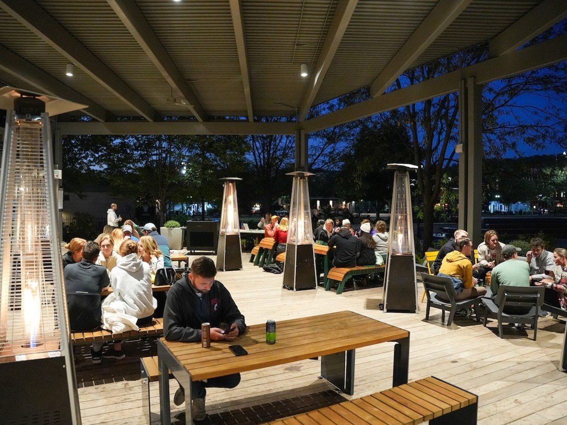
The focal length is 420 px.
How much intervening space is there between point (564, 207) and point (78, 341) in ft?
85.0

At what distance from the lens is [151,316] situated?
436cm

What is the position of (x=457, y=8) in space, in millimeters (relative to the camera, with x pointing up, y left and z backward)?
(2799, -2382, -5734)

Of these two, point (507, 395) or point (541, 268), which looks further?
point (541, 268)

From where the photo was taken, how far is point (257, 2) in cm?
644

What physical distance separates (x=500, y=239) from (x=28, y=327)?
1198cm

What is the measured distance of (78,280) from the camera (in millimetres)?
3854

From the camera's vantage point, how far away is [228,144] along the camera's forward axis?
659 inches

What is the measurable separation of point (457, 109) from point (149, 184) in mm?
12194

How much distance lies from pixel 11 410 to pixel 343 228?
6451 mm

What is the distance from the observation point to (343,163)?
18.7 metres

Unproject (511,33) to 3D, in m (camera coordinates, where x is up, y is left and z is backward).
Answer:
(3.12, -3.96, -7.29)

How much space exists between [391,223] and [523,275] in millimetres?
1889

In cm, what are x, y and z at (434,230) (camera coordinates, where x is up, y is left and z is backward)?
(-101, -824, -2291)

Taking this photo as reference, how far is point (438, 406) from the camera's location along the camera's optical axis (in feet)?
8.17

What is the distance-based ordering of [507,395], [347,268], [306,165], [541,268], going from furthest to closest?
[306,165]
[347,268]
[541,268]
[507,395]

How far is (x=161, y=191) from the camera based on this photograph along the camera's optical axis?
17.9 metres

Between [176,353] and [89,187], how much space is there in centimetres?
2361

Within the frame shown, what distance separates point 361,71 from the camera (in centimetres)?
981

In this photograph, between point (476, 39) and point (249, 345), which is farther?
point (476, 39)

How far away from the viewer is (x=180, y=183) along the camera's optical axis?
1761 centimetres

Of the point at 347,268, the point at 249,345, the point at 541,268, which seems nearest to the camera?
the point at 249,345

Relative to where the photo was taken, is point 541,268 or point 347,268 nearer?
point 541,268
